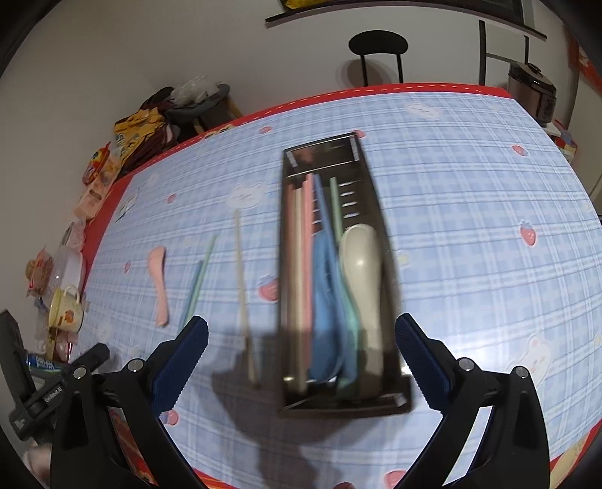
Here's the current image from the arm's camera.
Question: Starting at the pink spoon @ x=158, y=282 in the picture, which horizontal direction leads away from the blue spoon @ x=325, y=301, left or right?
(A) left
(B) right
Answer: A

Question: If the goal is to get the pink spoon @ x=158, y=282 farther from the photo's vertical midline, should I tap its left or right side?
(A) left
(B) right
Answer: B

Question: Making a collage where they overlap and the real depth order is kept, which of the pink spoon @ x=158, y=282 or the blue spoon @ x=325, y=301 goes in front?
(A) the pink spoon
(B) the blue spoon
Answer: B

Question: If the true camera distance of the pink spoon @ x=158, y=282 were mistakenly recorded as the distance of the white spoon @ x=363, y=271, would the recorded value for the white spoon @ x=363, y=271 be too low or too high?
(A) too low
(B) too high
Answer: B

